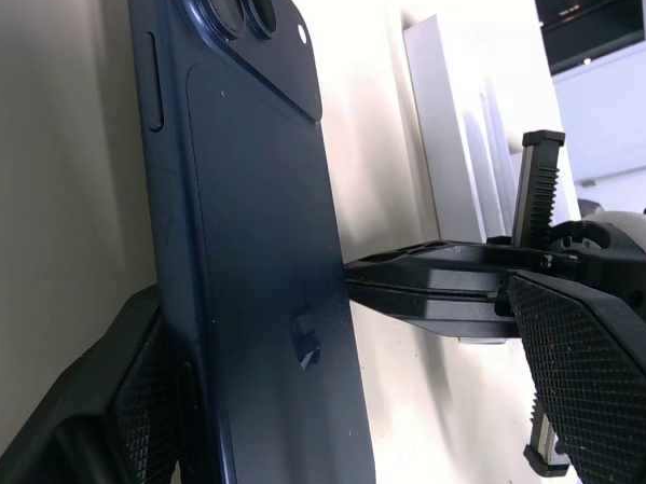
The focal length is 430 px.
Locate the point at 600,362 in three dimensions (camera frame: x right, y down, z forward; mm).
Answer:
(44, 19, 67)

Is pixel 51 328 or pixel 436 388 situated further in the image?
pixel 436 388

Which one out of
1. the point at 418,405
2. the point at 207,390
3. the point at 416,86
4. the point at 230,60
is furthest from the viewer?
the point at 416,86

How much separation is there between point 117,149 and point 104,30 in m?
0.03

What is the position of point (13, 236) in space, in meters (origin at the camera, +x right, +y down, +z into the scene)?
(-0.052, -0.001, 0.070)

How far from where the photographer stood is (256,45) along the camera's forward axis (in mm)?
103

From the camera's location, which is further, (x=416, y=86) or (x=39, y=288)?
(x=416, y=86)

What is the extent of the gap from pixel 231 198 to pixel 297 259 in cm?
2.8

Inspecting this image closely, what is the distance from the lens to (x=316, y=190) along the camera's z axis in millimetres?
121

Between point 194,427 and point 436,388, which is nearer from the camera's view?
point 194,427

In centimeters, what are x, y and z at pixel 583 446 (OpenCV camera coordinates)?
(4.5, 3.5, 7.1)

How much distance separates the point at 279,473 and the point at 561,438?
0.180 ft

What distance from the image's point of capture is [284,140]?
0.11m

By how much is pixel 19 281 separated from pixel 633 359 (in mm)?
96

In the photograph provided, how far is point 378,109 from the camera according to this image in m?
0.18

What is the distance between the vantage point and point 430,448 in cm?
16.9

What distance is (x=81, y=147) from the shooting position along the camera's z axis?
8.1 cm

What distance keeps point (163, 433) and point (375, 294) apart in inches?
3.14

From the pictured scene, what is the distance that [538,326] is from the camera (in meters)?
0.09

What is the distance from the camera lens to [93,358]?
64 mm

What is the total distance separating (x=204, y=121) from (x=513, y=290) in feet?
0.26

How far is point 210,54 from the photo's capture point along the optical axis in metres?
0.08

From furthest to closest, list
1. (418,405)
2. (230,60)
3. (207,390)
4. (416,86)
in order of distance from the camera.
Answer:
1. (416,86)
2. (418,405)
3. (230,60)
4. (207,390)
